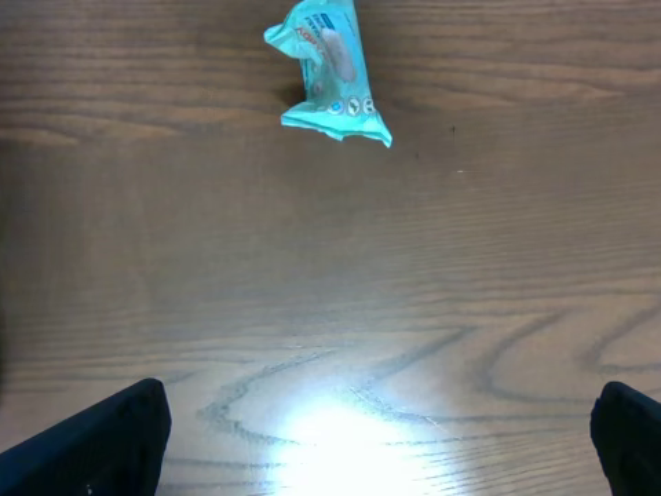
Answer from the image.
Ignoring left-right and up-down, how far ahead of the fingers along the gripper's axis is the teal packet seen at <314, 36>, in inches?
11.0 inches
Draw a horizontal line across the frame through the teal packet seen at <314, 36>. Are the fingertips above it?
no
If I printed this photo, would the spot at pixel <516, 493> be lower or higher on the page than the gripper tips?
lower
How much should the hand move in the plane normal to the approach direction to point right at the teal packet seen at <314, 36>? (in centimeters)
4.5 centimeters left / 6.9 centimeters up
